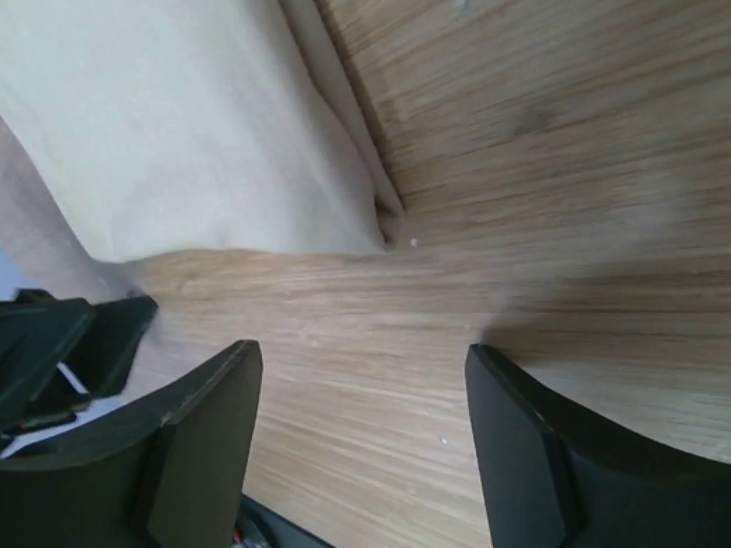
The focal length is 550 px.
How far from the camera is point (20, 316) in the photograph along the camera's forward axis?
29.3 centimetres

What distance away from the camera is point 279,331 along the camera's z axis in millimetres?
233

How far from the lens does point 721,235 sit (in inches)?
3.56

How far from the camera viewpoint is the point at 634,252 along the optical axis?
0.337ft

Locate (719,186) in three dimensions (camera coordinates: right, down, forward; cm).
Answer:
(5.6, -1.4, 8.7)

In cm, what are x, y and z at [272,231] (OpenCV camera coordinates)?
(-2.7, -1.2, 16.4)

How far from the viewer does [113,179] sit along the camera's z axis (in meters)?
0.229

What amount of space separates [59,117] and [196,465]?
0.193 meters

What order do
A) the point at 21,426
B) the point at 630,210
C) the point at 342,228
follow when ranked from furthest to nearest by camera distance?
the point at 21,426
the point at 342,228
the point at 630,210

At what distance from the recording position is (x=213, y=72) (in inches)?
5.48

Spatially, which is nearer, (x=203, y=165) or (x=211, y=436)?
(x=211, y=436)

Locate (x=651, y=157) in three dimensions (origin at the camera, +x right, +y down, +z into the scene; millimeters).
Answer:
(48, -19, 91)

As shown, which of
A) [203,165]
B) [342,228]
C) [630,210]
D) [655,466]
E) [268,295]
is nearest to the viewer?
[655,466]

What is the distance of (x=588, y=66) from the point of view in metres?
0.091

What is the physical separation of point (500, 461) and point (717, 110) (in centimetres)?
7.5

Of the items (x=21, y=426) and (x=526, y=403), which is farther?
(x=21, y=426)

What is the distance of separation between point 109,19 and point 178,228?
0.238 feet

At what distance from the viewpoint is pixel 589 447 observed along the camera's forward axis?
0.261ft

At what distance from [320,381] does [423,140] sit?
0.137 metres

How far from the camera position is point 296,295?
0.672ft

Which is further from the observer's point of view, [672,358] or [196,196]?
[196,196]

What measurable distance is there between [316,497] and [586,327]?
0.859 ft

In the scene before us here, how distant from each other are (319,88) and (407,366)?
0.092 metres
